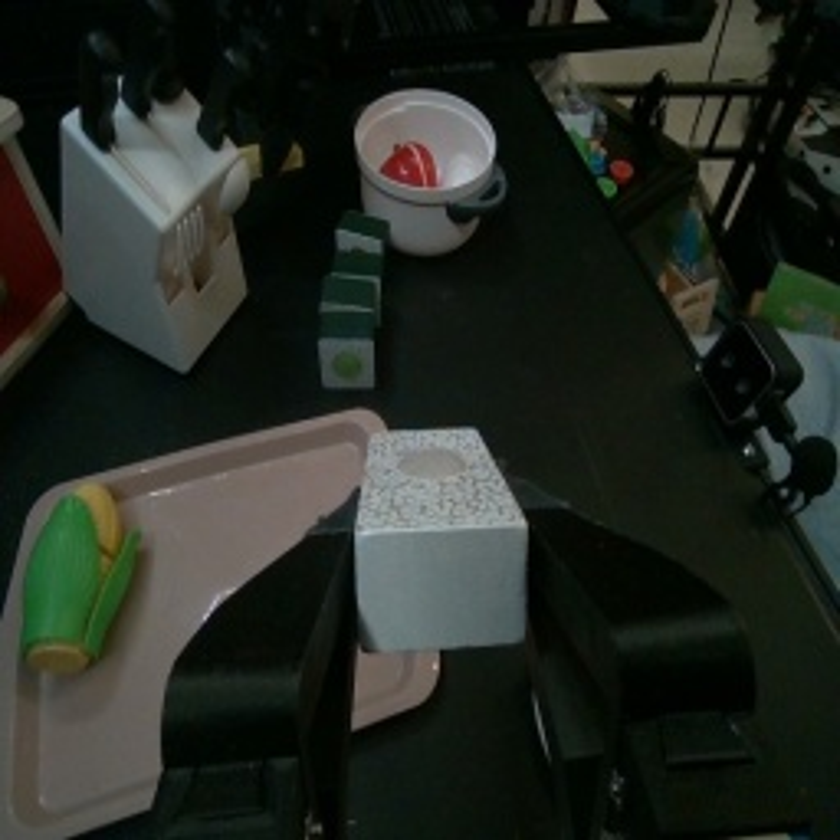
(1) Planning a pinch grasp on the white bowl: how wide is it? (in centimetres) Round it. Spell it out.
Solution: twelve centimetres
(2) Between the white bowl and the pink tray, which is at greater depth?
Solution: the white bowl
